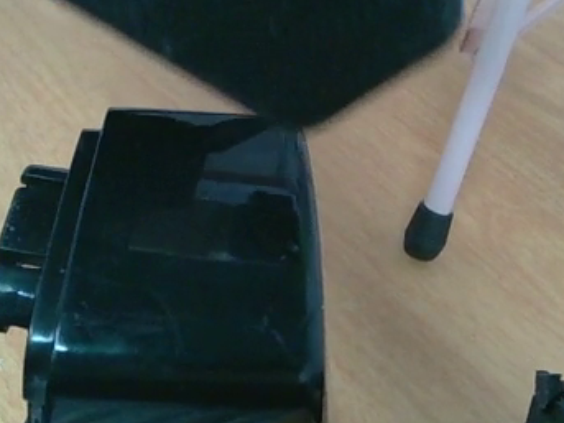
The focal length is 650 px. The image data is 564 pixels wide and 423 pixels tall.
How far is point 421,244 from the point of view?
314mm

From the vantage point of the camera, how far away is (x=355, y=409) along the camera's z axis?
0.878 ft

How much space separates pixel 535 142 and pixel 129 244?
376mm

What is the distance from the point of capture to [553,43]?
476mm

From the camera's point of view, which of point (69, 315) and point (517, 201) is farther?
point (517, 201)

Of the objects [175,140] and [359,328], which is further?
[359,328]

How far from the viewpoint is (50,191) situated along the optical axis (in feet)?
0.232

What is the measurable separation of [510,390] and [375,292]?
0.071 meters

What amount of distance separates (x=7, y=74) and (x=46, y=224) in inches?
13.95

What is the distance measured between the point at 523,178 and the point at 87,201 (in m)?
0.345

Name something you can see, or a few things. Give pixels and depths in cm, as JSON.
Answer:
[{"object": "metronome", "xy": [175, 277], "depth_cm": 6.1}]

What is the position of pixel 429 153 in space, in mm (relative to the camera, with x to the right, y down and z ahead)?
(85, -33, 378)

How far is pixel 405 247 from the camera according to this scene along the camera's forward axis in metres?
0.323

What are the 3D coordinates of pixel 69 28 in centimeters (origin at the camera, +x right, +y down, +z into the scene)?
(-14.2, -12.2, 42.1)

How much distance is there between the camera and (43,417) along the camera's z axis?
59 millimetres

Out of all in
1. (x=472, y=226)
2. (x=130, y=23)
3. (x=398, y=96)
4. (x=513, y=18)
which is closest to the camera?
(x=130, y=23)

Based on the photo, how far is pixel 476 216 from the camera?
0.348 metres

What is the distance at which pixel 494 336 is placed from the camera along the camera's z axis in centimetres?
29.9
